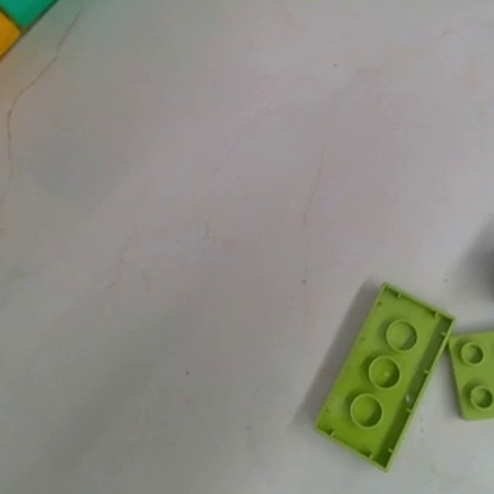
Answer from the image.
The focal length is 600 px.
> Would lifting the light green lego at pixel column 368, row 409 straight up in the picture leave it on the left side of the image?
no
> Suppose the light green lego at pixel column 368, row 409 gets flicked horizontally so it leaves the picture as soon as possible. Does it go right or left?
right
